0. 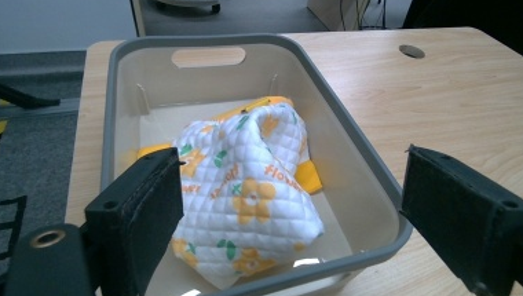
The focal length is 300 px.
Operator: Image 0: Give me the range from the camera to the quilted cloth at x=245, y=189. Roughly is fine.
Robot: About 0.19m.
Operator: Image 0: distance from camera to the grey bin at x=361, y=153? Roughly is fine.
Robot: About 0.24m.
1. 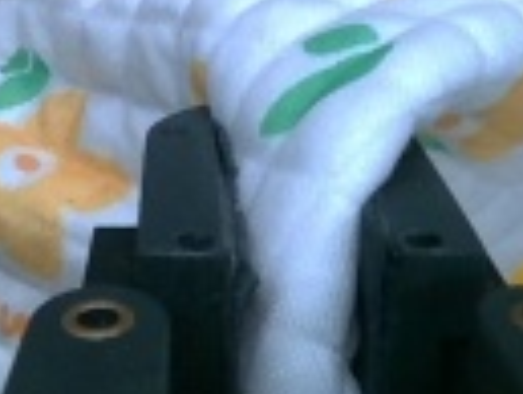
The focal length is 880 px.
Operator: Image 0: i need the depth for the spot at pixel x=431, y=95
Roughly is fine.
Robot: About 0.46m.
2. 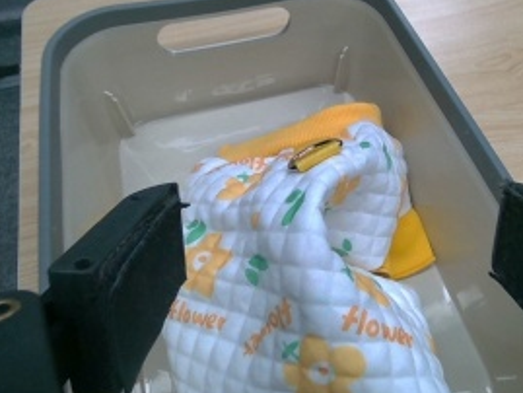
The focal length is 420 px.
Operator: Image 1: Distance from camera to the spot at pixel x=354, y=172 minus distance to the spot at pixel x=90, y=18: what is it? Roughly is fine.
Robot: About -0.05m.
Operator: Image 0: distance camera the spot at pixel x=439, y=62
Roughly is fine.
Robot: About 0.54m.
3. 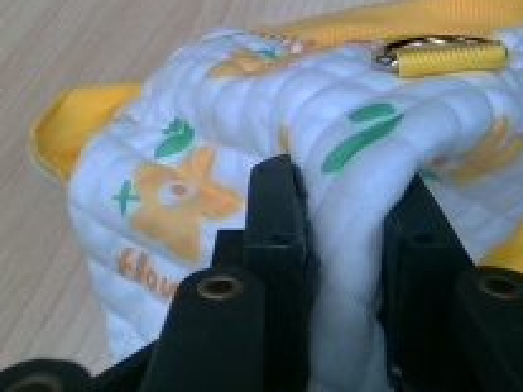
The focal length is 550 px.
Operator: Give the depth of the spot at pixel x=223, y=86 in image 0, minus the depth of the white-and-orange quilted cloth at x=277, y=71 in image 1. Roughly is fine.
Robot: 0.27m.
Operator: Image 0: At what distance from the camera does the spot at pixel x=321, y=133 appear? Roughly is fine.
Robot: About 0.30m.
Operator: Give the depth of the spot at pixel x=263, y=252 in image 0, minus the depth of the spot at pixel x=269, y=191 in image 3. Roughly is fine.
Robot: 0.10m.
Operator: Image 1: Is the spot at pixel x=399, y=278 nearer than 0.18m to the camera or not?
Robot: Yes.
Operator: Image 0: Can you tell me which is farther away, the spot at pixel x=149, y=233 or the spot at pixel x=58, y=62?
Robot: The spot at pixel x=58, y=62.
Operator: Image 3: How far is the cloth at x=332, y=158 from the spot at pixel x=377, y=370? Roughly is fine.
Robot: About 0.04m.
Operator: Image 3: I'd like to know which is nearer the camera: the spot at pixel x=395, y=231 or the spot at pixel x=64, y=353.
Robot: The spot at pixel x=395, y=231.
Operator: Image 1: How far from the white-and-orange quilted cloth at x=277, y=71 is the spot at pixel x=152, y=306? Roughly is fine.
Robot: About 0.03m.
